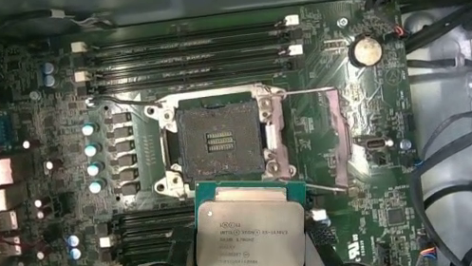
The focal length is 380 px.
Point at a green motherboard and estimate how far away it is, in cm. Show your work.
Position in the image: (58, 112)
Edge pixels: (35, 166), (414, 138)
Size in the image = √((414 − 35)² + (166 − 138)²) = 380 px
Physical size ≈ 28.0 cm
Distance from the camera = focal length × physical size ÷ size in the image = 380 × 28.0 ÷ 380 = 28.0 cm
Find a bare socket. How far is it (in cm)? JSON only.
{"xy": [219, 141], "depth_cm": 27.2}
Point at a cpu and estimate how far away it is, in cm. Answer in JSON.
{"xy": [251, 250], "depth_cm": 14.5}
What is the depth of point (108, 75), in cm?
27.2
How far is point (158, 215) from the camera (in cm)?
27.2
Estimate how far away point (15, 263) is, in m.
0.264
